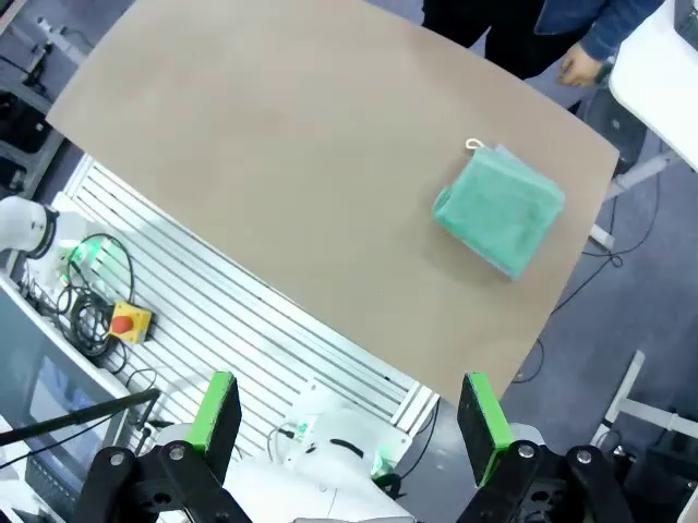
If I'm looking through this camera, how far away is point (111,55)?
0.740 m
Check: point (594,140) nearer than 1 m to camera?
Yes
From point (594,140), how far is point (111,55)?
1.112 m
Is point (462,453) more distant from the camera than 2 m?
No
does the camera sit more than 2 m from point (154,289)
No
